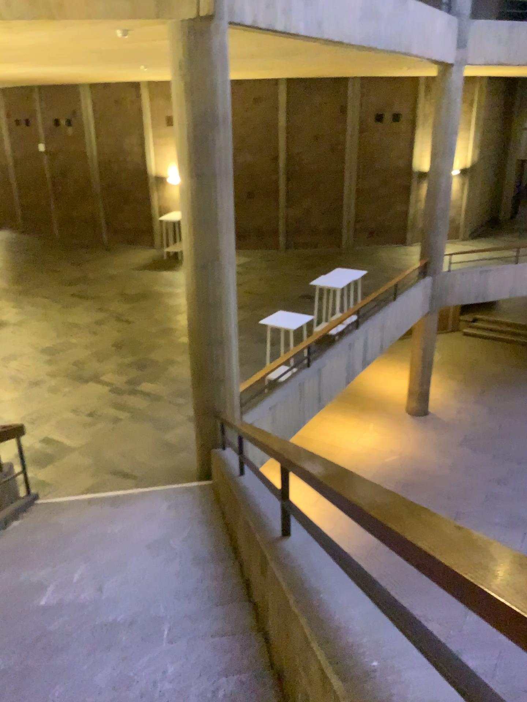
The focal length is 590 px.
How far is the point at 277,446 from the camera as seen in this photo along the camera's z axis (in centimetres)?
203

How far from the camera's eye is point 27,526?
484 cm

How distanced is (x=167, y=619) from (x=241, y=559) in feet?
1.59

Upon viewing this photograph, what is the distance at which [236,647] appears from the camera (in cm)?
238

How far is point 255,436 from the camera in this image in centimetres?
263

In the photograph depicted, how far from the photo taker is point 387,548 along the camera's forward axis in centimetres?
120

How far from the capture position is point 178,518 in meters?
4.72

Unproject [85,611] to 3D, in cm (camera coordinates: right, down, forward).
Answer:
(-91, 138, 302)

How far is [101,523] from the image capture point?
15.7 feet

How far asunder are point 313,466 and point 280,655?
2.47ft

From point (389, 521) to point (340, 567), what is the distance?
0.61m

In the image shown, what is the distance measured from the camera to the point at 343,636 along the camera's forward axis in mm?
1554

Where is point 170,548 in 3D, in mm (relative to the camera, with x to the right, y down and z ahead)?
(-619, 1379, 3951)

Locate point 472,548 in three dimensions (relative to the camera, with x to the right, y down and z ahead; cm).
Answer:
(31, 31, 88)

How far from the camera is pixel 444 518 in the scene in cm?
106
